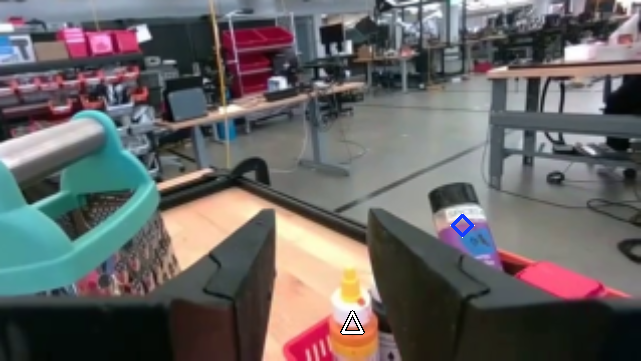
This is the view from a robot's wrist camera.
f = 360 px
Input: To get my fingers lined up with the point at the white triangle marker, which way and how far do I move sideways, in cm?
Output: Right 3.4 cm.
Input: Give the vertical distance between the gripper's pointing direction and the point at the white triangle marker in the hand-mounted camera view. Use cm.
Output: Down 13.0 cm.
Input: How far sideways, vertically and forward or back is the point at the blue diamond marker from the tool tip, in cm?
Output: Right 15.3 cm; down 11.7 cm; forward 19.5 cm.
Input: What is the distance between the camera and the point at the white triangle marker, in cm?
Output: 24.1 cm.
